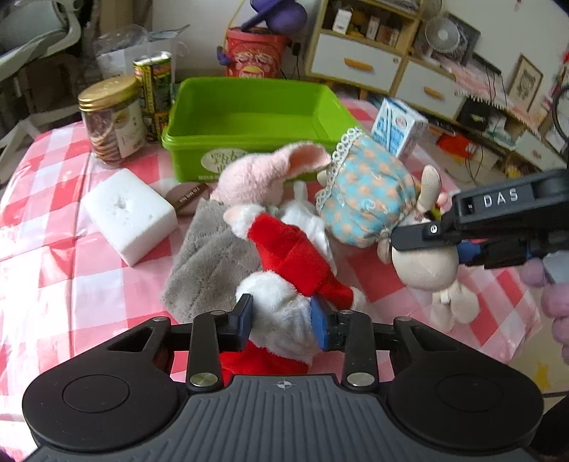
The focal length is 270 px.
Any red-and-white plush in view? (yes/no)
Yes.

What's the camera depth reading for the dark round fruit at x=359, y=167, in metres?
Not in the image.

